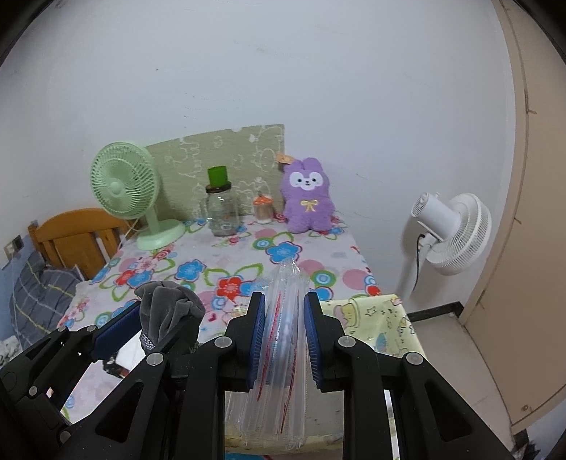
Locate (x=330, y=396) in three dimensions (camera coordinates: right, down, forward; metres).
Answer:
(0.056, 0.194, 0.205)

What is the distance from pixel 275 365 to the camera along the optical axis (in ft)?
0.309

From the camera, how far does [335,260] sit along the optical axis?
467 millimetres

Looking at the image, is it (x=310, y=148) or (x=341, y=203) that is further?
(x=341, y=203)

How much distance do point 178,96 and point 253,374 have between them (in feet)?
2.378

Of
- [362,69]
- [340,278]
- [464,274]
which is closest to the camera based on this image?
[340,278]

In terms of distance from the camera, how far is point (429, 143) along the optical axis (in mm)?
609

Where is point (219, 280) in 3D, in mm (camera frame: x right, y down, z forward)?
(-128, 101, 430)

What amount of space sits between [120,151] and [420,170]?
897 millimetres

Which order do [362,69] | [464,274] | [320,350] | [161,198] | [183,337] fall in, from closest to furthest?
[320,350] → [183,337] → [362,69] → [161,198] → [464,274]

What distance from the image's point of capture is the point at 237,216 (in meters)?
0.595

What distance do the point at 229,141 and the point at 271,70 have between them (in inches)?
9.84

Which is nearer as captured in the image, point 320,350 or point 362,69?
point 320,350

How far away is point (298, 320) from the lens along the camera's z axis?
0.111 metres

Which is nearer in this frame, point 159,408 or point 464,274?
point 159,408

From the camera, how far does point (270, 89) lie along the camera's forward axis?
1.798 feet

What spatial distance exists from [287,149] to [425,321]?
1.200 metres

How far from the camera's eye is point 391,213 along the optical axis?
727mm

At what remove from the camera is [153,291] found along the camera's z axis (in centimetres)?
11.6

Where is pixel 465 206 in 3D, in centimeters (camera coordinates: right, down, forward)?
(56.8, -8.3, 52.4)

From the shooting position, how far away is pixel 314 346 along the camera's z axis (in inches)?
3.03

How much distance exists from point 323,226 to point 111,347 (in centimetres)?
53.6

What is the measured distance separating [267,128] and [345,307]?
544mm
